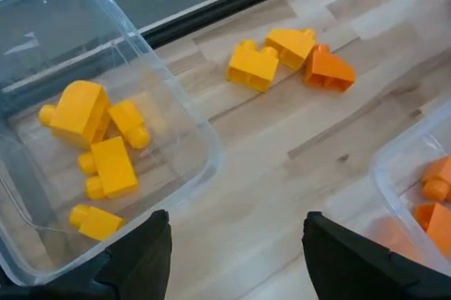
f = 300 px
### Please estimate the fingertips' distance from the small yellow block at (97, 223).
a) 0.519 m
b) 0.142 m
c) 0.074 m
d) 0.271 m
d)

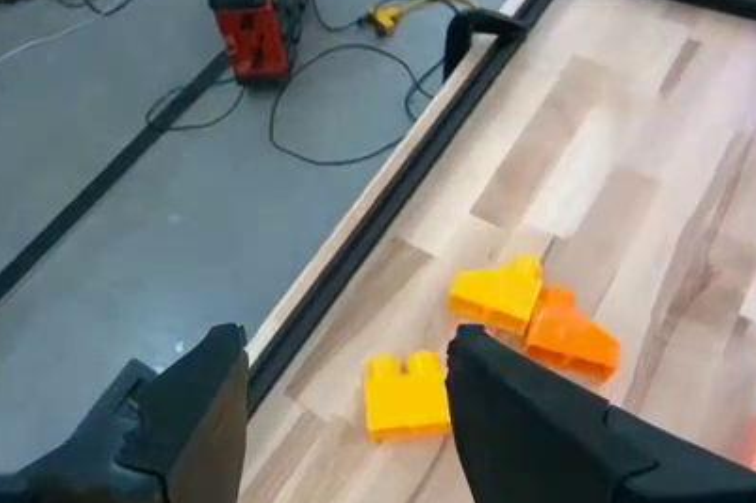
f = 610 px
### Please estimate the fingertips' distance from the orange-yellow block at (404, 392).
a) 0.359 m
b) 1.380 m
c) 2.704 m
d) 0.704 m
a)

